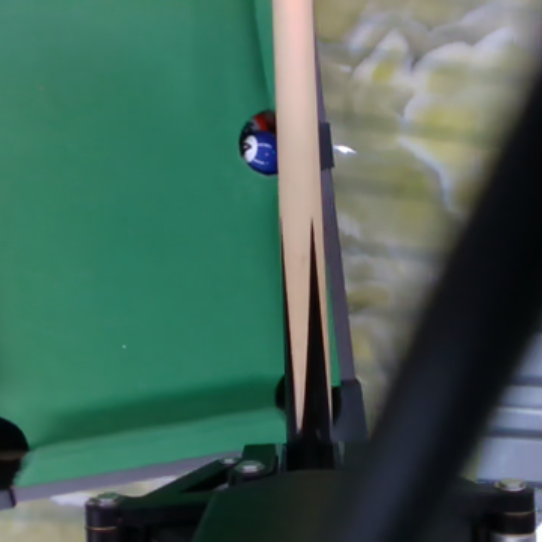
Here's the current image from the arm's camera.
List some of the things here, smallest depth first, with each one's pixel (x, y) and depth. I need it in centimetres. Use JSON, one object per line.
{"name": "blue billiard ball", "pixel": [258, 149], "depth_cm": 37.2}
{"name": "red billiard ball", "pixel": [265, 121], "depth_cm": 37.7}

